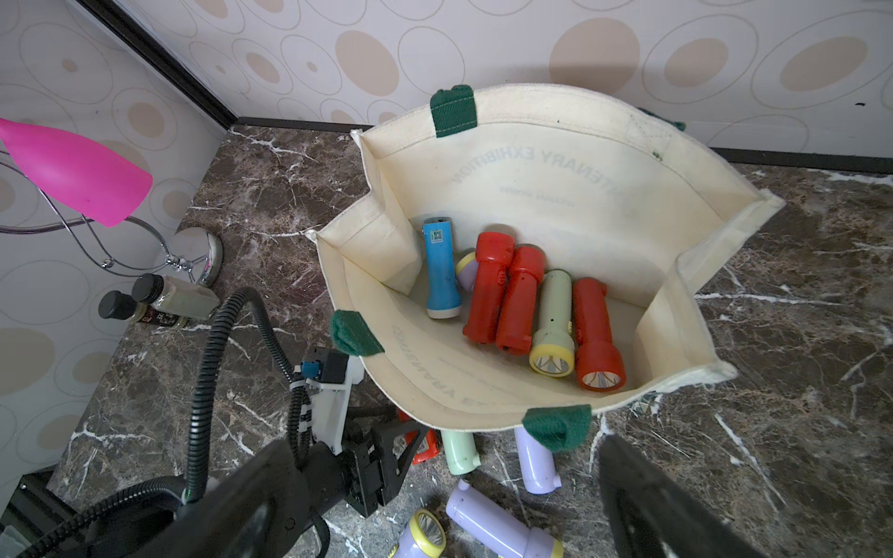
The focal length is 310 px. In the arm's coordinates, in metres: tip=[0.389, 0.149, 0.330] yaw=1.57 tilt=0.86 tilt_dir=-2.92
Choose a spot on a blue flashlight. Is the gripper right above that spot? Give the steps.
Blue flashlight: pixel (440, 271)
Spot straight below the gripper: (488, 432)
Error right in the image: about -0.073 m
Error up in the image: about 0.164 m
Image right, in the arm's axes = (cos(yaw), sin(yaw)) = (cos(1.57), sin(1.57)) = (0.001, 1.000)
Image up, in the arm's axes = (-sin(yaw), cos(yaw)) = (-1.000, 0.001)
Move = error right * image right + error up * image up = -0.073 * (0.001, 1.000) + 0.164 * (-1.000, 0.001) = (-0.164, -0.073) m
New position = tip + move = (0.389, 0.149) + (-0.164, -0.073) = (0.225, 0.076) m
Length of the move = sqrt((-0.164)^2 + (-0.073)^2) = 0.180 m
Lined up (within 0.02 m)? 0.180 >= 0.02, so no
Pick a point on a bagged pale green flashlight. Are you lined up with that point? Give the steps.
Bagged pale green flashlight: pixel (553, 324)
Spot straight below the gripper: (488, 432)
Error right in the image: about 0.056 m
Error up in the image: about 0.093 m
Image right, in the arm's axes = (cos(yaw), sin(yaw)) = (cos(1.57), sin(1.57)) = (0.001, 1.000)
Image up, in the arm's axes = (-sin(yaw), cos(yaw)) = (-1.000, 0.001)
Move = error right * image right + error up * image up = 0.056 * (0.001, 1.000) + 0.093 * (-1.000, 0.001) = (-0.093, 0.056) m
New position = tip + move = (0.389, 0.149) + (-0.093, 0.056) = (0.296, 0.205) m
Length of the move = sqrt((-0.093)^2 + 0.056^2) = 0.109 m
Lined up (within 0.02 m)? 0.109 >= 0.02, so no
